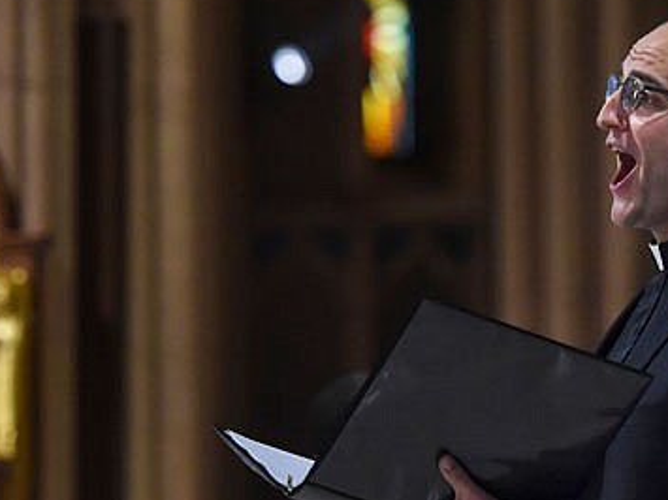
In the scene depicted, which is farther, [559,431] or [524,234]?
[524,234]

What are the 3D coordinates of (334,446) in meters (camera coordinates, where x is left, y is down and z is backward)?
(0.00, 0.18, -3.80)

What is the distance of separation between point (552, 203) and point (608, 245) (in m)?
0.23

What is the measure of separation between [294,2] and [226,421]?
1384mm

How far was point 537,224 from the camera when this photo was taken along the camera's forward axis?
12943 mm

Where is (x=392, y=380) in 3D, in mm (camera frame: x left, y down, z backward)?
(-52, 117, -3817)

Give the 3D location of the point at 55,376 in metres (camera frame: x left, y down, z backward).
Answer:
(0.78, 0.35, -11.87)

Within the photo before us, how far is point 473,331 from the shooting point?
12.5ft

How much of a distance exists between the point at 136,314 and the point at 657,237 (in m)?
8.05

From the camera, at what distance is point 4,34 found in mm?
11929

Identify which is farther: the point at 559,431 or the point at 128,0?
the point at 128,0

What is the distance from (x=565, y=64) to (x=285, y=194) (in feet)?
4.09

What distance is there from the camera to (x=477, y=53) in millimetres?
13457

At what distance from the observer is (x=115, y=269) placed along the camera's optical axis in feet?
40.6

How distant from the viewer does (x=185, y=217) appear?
1246cm

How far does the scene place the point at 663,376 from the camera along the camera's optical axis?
13.5ft

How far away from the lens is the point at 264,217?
1344 cm

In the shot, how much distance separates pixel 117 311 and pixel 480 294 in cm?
144

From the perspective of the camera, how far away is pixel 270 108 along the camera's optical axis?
1344 cm

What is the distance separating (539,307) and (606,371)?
9.03 m

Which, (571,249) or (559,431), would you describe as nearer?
(559,431)
